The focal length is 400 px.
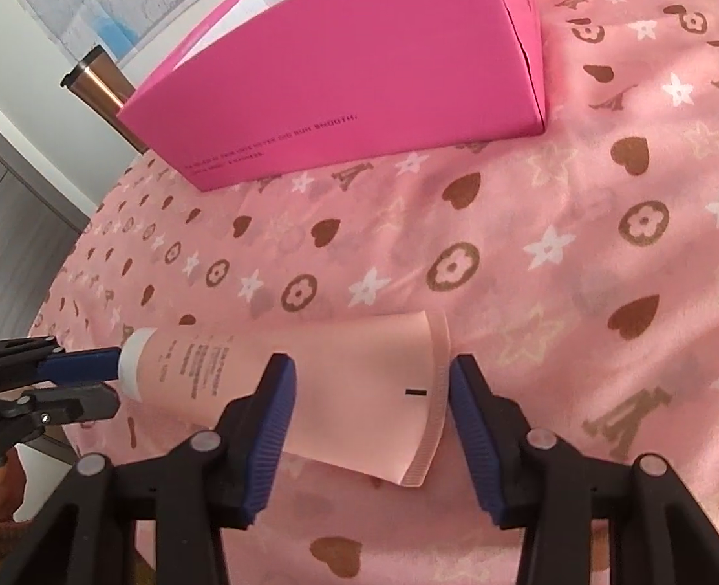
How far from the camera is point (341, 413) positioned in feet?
0.40

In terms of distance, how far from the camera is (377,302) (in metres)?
0.17

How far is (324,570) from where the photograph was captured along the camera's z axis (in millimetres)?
109

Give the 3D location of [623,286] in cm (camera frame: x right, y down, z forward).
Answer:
(8.7, -0.1, 11.1)

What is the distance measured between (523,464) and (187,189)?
36.6 centimetres

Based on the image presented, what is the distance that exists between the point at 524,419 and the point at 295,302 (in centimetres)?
12.9

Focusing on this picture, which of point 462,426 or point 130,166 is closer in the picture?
point 462,426

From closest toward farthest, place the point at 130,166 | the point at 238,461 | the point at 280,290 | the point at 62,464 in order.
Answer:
the point at 238,461
the point at 280,290
the point at 130,166
the point at 62,464

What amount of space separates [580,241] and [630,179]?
0.04 meters

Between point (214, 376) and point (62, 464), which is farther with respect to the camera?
point (62, 464)

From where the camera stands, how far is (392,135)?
0.662 feet

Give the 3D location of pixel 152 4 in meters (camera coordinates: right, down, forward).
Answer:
(-0.324, -0.432, 0.428)

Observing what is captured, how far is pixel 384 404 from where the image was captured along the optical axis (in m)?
0.12

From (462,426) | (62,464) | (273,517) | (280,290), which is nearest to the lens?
(462,426)

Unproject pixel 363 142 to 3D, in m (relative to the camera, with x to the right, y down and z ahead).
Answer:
(0.002, -0.084, 0.214)

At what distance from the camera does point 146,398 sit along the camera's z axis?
0.559ft

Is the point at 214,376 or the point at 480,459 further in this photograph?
the point at 214,376

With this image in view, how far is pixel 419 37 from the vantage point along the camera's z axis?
0.461 feet

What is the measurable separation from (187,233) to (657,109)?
32.3 centimetres

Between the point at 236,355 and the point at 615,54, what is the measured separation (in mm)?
252

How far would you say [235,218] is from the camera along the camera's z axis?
26.7cm

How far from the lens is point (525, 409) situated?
0.361 feet

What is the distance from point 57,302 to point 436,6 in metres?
0.53
